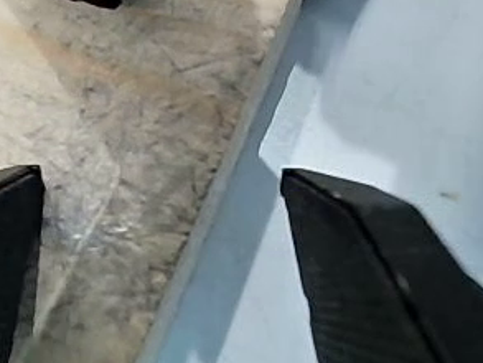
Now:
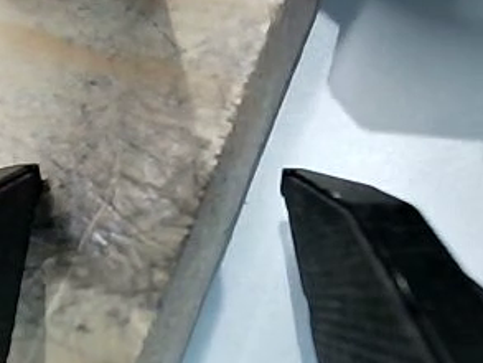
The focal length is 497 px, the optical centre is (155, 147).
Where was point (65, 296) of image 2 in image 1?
moved
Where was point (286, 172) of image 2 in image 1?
on the gripper
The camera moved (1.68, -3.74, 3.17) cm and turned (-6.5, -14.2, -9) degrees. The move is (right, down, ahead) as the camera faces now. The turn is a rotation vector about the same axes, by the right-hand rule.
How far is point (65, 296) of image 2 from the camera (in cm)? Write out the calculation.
Same point in image 1: it moved, so can't triangulate
Depth by eye: about 8.9 cm
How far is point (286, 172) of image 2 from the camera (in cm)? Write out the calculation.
Same point in image 1: it moves with the camera, so can't triangulate
Depth by eye: about 9.6 cm
